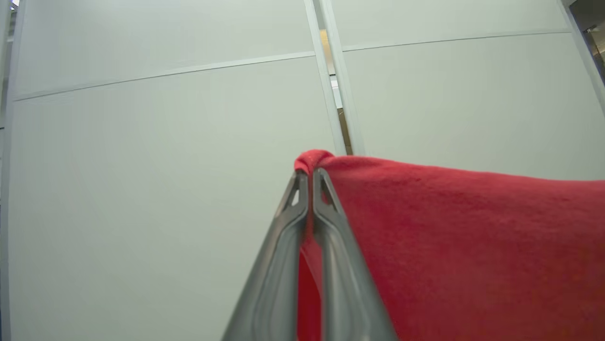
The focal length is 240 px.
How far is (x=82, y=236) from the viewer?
24.76 inches

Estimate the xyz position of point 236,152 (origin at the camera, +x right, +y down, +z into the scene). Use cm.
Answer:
(-19.7, -5.4, 69.3)

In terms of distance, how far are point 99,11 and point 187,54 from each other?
0.332 meters

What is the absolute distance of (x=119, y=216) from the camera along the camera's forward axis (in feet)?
2.115

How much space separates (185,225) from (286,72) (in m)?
0.552

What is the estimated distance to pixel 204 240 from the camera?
0.653 metres

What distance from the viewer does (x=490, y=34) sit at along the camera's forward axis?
0.812m

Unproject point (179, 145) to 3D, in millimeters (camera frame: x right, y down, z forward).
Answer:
(-364, -74, 683)

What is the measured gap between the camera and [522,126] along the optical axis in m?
0.776

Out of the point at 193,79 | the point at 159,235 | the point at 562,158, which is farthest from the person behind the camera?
the point at 562,158

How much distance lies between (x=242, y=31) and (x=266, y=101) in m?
0.242

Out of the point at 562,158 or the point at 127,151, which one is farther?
the point at 562,158

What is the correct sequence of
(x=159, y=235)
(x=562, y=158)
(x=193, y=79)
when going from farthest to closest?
1. (x=562, y=158)
2. (x=193, y=79)
3. (x=159, y=235)

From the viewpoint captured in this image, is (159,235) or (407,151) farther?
(407,151)

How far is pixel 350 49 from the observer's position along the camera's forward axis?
0.761 meters

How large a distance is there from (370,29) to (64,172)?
1.054 m

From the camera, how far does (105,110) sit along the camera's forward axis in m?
0.676

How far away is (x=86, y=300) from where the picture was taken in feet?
1.990

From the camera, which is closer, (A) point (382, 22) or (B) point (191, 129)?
(B) point (191, 129)

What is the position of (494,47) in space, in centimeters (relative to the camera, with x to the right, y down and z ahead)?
(70.3, -45.0, 80.7)

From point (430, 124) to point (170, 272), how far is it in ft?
2.936

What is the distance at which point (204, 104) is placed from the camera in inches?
27.65

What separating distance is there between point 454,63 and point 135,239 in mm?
1154
